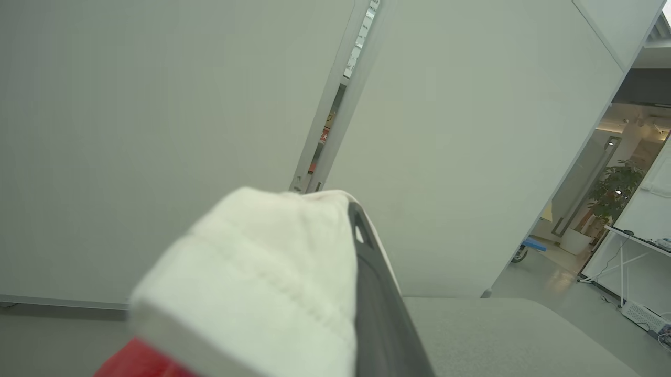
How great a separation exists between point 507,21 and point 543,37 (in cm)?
16.0

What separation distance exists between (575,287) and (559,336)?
2.988 metres

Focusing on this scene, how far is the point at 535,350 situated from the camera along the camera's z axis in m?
0.548

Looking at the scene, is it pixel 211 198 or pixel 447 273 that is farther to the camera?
pixel 447 273

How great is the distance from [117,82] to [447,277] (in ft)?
3.775

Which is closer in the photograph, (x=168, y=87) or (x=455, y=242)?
(x=168, y=87)

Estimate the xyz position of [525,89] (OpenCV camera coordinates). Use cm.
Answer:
(58.7, -30.5, 77.1)

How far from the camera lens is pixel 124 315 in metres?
0.636

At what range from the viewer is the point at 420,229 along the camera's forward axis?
0.856 metres

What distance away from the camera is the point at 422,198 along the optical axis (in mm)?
808

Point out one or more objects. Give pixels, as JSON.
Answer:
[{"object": "white cuff", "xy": [262, 283]}]

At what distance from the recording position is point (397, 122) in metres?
0.678

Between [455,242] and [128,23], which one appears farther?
[455,242]

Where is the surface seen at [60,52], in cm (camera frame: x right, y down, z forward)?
(-46.0, -22.8, 39.8)

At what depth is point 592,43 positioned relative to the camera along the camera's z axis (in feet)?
2.639

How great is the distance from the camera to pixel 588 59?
82.7 centimetres

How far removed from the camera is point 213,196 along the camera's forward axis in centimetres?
58.4

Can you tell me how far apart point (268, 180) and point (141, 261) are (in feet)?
1.130
